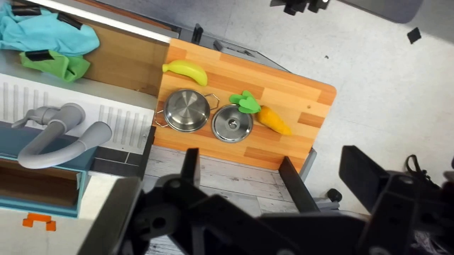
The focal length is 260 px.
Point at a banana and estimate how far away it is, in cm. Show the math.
Pixel: (180, 66)
Endpoints: (168, 63), (207, 77)
Apparent span = √((207 − 168)² + (77 − 63)²) = 41 px
Actual span ≈ 8.0 cm
Distance = focal length × actual span / apparent span = 260 × 8.0 / 41 = 50.7 cm
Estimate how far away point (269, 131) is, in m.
0.61
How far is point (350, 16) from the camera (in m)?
1.07
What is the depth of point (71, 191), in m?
0.49
